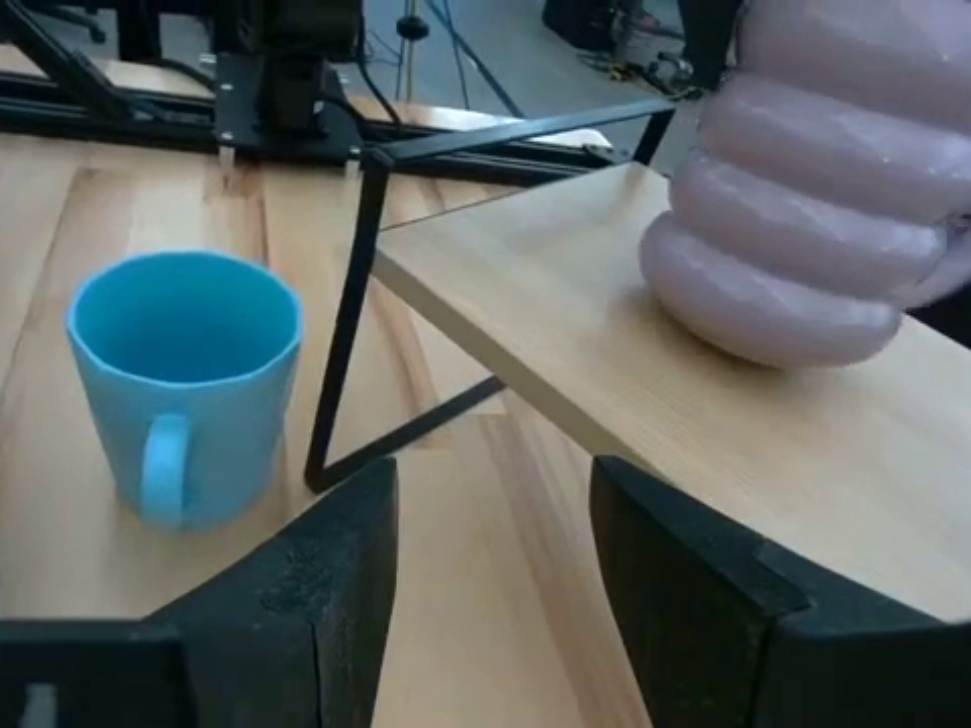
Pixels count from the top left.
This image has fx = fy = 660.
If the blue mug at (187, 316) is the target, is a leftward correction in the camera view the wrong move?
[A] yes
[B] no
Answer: B
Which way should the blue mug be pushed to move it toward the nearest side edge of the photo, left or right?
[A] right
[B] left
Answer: B
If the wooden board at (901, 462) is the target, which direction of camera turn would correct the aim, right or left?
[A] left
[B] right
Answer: B
